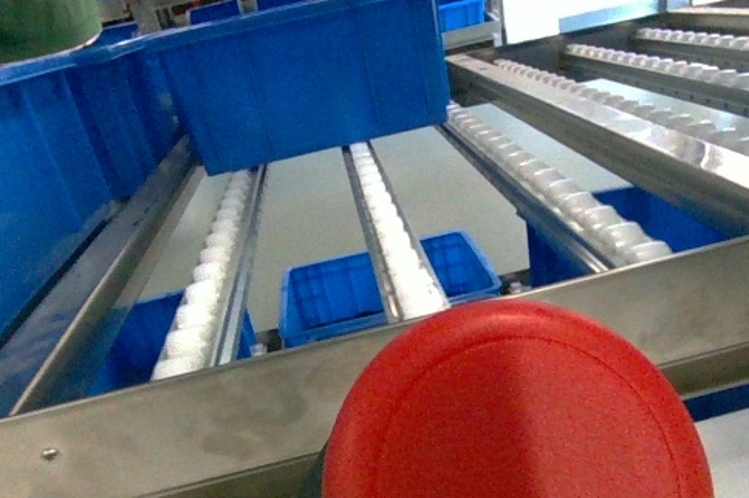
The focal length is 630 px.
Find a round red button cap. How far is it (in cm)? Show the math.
Position in the image: (517, 483)
Opposite edges: (325, 469), (707, 469)
Size in pixels = 707 - 325 = 382 px
Physical size ≈ 4.0 cm
Distance = focal length × physical size / size in pixels = 630 × 4.0 / 382 = 6.6 cm
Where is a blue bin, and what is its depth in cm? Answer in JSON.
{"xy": [314, 291], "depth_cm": 137.0}
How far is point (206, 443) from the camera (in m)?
0.32
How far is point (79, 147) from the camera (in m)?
0.65
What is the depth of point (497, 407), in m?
0.06
